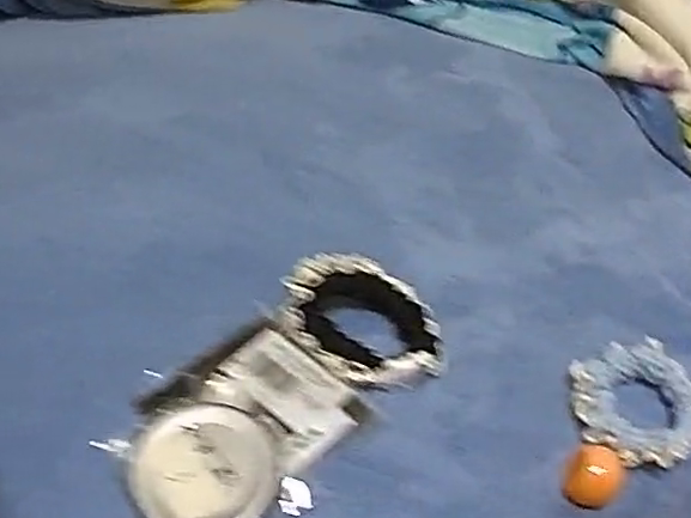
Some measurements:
> Which way does the pale blue scrunchie at pixel (x=625, y=364) slide in the picture if it's pulled away from the black-and-silver scrunchie at pixel (x=326, y=284), right or left?
right
> The pale blue scrunchie at pixel (x=625, y=364) sits toward which compass direction, east or west, if this photo was taken with the camera level and looking south?
west
> Which way should I push the black-and-silver scrunchie at pixel (x=326, y=284) to get it farther from the orange ball: left or right, from the camera's view?
left
> If the photo were flipped upside down, which of the black-and-silver scrunchie at pixel (x=326, y=284) or the pale blue scrunchie at pixel (x=625, y=364) would end up nearer the top edge?
the pale blue scrunchie
